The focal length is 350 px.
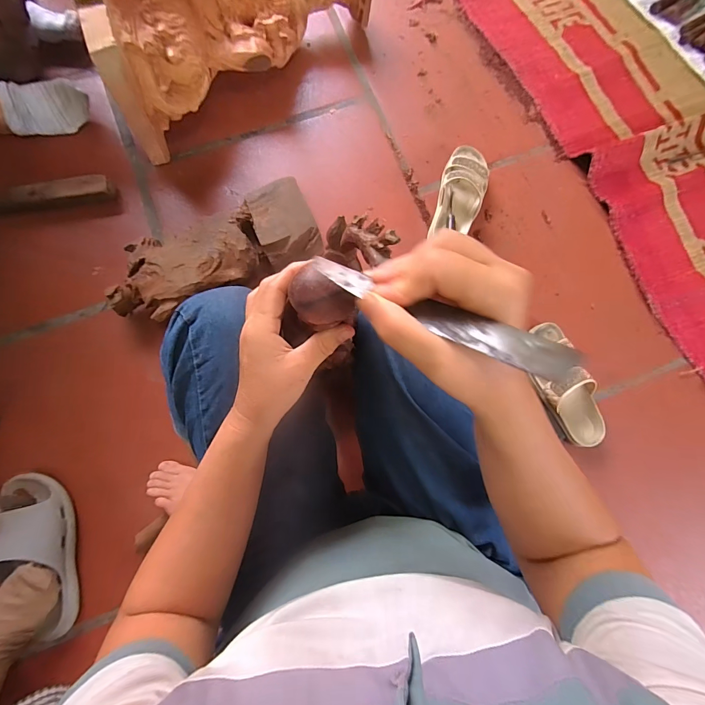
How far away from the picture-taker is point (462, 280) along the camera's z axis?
0.567 ft

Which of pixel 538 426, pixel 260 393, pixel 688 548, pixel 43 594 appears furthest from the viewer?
pixel 688 548

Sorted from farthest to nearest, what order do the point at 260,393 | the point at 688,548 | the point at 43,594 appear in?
the point at 688,548 > the point at 43,594 > the point at 260,393

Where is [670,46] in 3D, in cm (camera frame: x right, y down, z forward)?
(71.1, -68.3, 77.5)

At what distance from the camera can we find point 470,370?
0.619ft

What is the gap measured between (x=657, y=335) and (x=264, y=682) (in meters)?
0.821

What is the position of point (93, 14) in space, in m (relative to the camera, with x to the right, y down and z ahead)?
(-0.369, -0.483, 0.512)

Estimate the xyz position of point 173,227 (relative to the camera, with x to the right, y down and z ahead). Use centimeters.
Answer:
(-34.9, -24.4, 69.6)

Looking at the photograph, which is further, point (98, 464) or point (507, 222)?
point (507, 222)

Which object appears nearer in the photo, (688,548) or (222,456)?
(222,456)

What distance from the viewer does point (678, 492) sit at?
636 millimetres

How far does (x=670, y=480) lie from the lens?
0.641m

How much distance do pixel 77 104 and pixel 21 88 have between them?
8.0 centimetres

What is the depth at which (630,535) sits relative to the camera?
0.637 metres

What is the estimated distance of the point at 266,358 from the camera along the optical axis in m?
0.285

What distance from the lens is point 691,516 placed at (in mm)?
627

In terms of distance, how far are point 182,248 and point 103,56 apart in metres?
0.275

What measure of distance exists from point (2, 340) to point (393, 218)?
0.761m

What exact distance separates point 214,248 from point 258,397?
0.415 m

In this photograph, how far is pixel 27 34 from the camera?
2.168 feet

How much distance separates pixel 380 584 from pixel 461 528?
13.4 centimetres

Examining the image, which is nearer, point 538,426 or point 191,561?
point 538,426

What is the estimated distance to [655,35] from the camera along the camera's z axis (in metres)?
0.781
